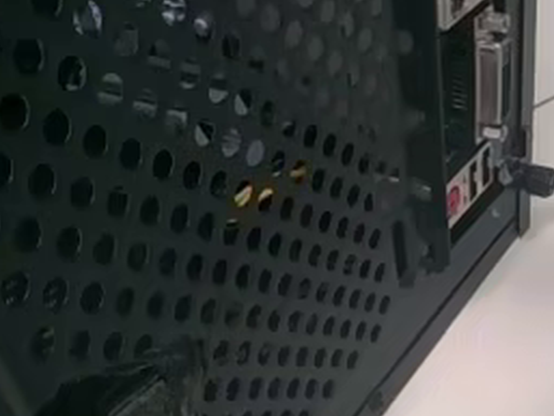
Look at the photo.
measured depth of the point at (x=270, y=89) (inches): 6.2
the point at (x=436, y=395) camera distance (inches): 9.1
the point at (x=313, y=134) distance from viewpoint (inches): 6.9
